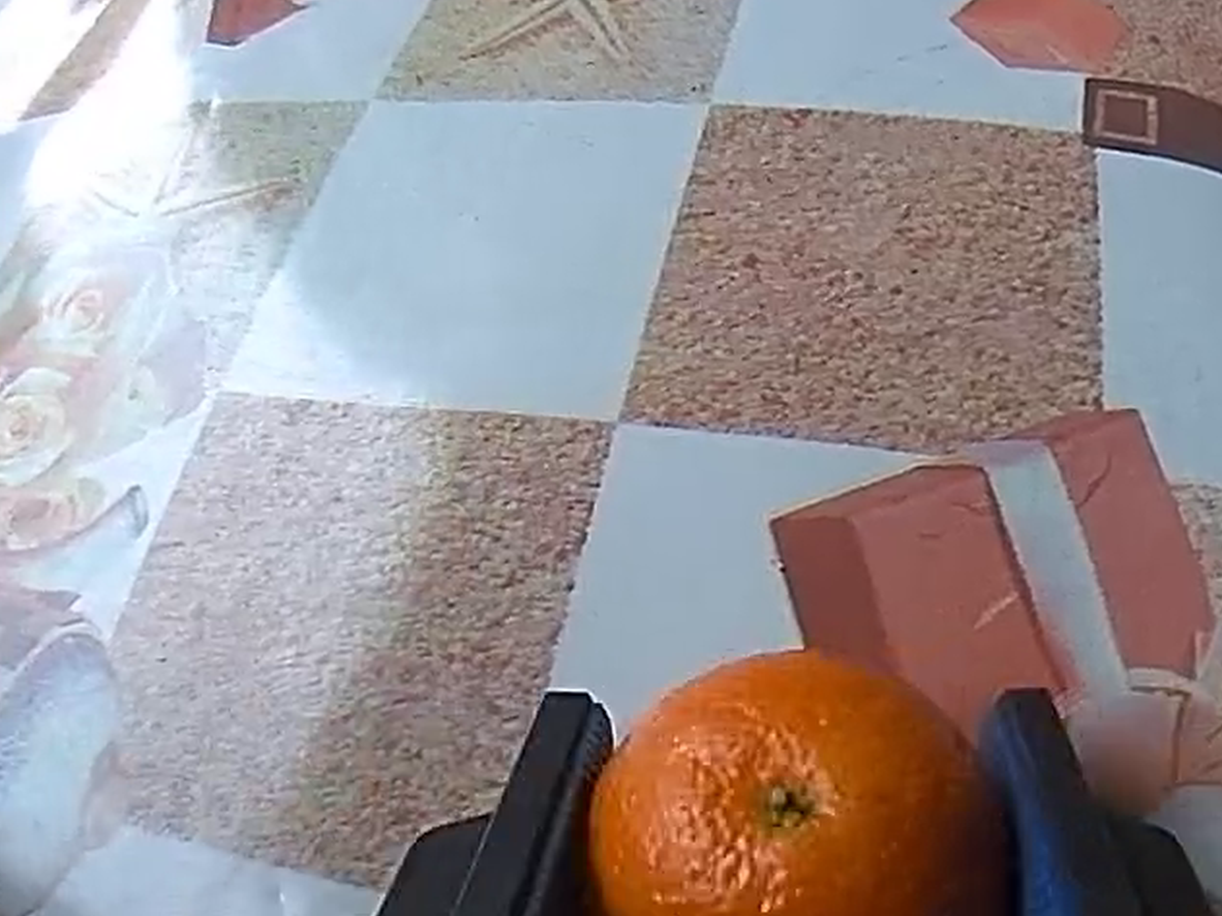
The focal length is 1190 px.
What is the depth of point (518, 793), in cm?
10.0
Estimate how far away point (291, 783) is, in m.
0.128
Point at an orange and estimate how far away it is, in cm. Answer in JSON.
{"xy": [793, 843], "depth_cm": 9.2}
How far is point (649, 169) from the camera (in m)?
0.186
